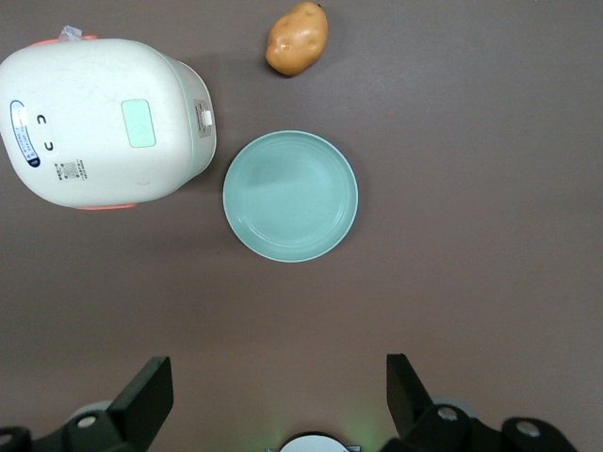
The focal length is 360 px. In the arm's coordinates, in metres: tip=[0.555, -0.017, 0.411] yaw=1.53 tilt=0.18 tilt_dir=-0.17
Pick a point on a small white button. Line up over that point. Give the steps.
Small white button: pixel (205, 117)
Going straight down, the gripper lands at: (306, 180)
Offset right in the picture ≈ -0.119 m
Offset up in the picture ≈ 0.095 m
Picture right, in the arm's axes = (cos(yaw), sin(yaw)) = (cos(1.53), sin(1.53)) = (0.041, 0.999)
Picture up, in the arm's axes = (-sin(yaw), cos(yaw)) = (-0.999, 0.041)
Move = offset right * picture right + offset up * picture up = -0.119 * (0.041, 0.999) + 0.095 * (-0.999, 0.041) = (-0.100, -0.115) m
Target = tip + move = (0.555, -0.017) + (-0.100, -0.115) = (0.455, -0.132) m
Length of the move = sqrt((-0.100)^2 + (-0.115)^2) = 0.152 m
Lined up already (within 0.02 m)? 0.152 >= 0.02, so no
